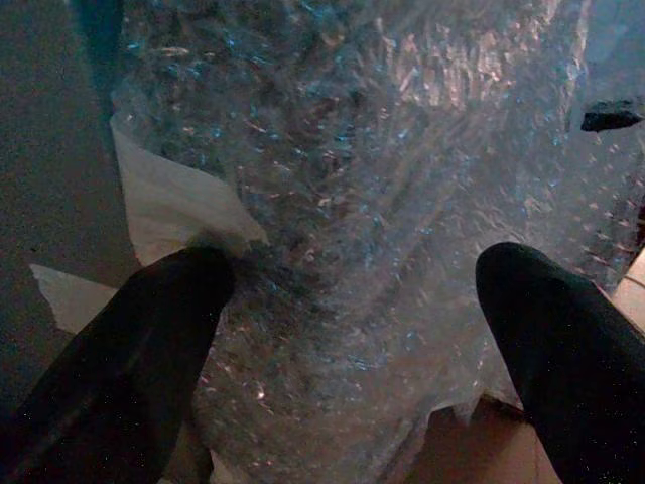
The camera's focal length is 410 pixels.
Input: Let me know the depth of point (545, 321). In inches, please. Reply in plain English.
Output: Roughly 2.9 inches from the viewpoint.
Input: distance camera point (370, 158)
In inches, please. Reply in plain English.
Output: Roughly 3.2 inches from the viewpoint.
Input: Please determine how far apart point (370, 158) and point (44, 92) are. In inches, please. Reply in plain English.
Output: approx 2.5 inches
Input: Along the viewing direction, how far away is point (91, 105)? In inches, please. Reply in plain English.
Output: Point (91, 105) sits about 3.0 inches away.
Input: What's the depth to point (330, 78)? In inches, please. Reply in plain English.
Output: 2.8 inches or so.
